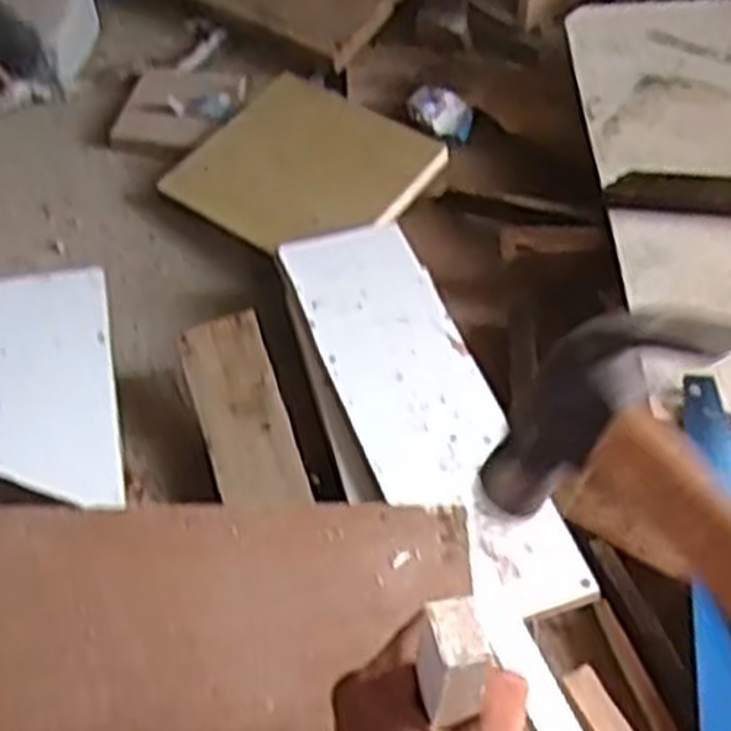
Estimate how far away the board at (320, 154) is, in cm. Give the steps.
Edge pixels: (157, 187), (447, 148)
Real span ~ 28.9 cm
Span in pixels = sqrt((447 - 157)**2 + (187 - 148)**2) = 293 px
Focal length ~ 1070 px
Distance = focal length * real span / span in pixels = 1070 * 28.9 / 293 = 105.5 cm
